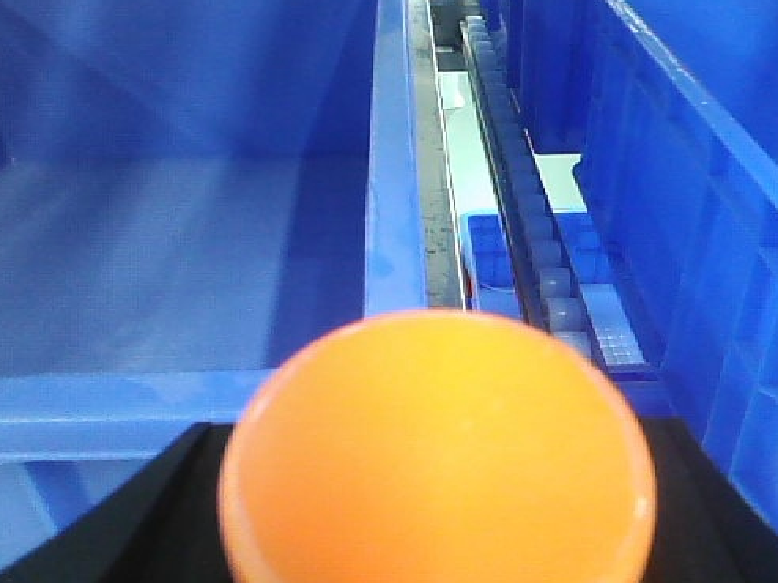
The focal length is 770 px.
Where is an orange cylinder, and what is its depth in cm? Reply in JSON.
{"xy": [437, 489], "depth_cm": 7.7}
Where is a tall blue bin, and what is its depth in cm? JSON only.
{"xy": [178, 189], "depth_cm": 59.5}
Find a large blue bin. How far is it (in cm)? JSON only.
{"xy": [763, 177], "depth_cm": 29.9}
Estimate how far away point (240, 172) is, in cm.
61.3
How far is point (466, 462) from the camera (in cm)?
7.9
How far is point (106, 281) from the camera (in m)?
0.501
